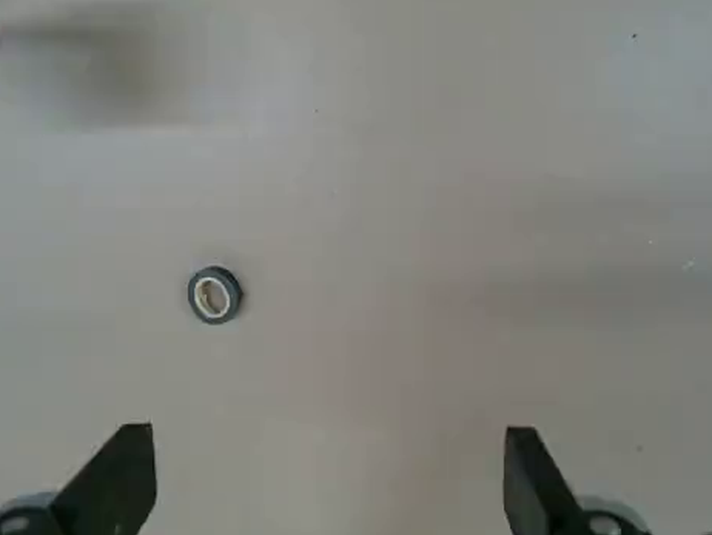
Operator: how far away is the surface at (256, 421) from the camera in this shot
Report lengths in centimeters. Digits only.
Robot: 63
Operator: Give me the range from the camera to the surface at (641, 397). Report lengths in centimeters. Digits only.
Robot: 60
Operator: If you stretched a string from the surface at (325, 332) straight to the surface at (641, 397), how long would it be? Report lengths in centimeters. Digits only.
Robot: 32
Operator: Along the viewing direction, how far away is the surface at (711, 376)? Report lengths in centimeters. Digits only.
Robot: 59
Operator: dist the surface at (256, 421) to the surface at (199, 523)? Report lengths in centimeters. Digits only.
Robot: 14
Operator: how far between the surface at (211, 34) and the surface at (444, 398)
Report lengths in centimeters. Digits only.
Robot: 42
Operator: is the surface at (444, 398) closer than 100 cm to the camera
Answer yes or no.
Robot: Yes
